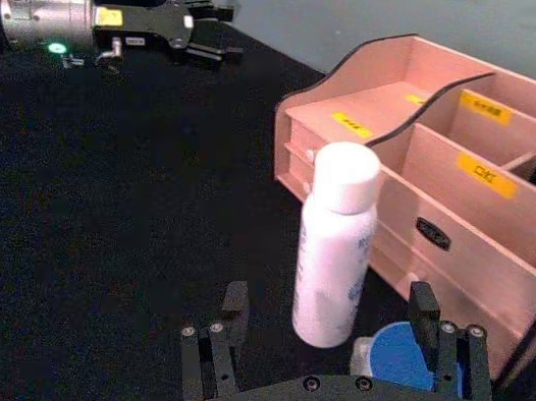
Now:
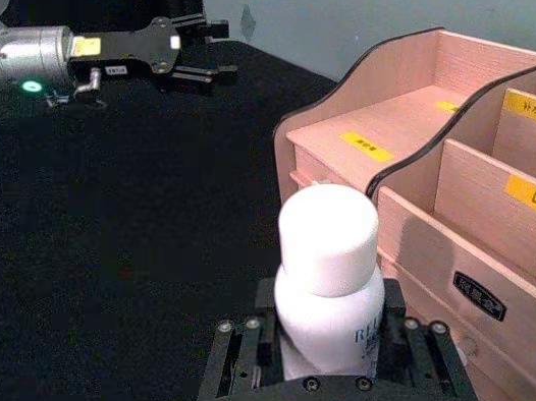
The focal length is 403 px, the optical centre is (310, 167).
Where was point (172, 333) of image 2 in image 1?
[189, 263]
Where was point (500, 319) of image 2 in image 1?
[446, 249]
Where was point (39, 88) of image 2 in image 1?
[63, 50]
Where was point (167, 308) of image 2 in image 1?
[183, 245]
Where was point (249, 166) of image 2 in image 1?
[241, 137]
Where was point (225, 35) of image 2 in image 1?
[229, 19]
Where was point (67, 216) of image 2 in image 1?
[80, 168]
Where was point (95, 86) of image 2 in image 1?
[117, 53]
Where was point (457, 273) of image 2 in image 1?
[418, 218]
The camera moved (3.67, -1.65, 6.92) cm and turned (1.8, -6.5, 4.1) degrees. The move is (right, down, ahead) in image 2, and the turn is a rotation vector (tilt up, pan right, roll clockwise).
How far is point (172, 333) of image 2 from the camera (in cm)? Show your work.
In image 1: (189, 263)
Lens distortion: small
With the camera's turn undone = (189, 263) rotated by (-1.8, 6.5, -4.1) degrees = (244, 280)
Disparity in x = 244 − 172 = 72 px
Pixels from centre = 244 − 310 = -66 px
Depth = (focal length × move right − pixels from centre × move ahead) ÷ disparity = (403 × 3.67 − (-66) × 6.92) ÷ 72 = (1479.01 − (-456.72)) ÷ 72 = 1935.73 ÷ 72 = 26.9 cm
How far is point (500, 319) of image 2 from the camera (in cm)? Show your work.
In image 1: (446, 249)
Lens distortion: small
With the camera's turn undone = (446, 249) rotated by (-1.8, 6.5, -4.1) degrees = (507, 254)
Disparity in y = 254 − 319 = -65 px
Pixels from centre = 254 − 167 = 87 px
Depth = (focal length × move down − pixels from centre × move ahead) ÷ disparity = (403 × (-1.65) − 87 × 6.92) ÷ (-65) = (-664.95 − 602.04) ÷ (-65) = -1266.99 ÷ (-65) = 19.5 cm
